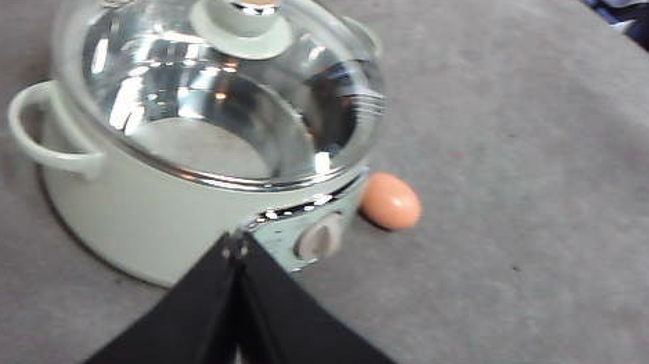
the lid lateral position vs fingertips ... 1.0 in left
the brownish egg L/R ... right
the brownish egg camera distance ... 20.8 in
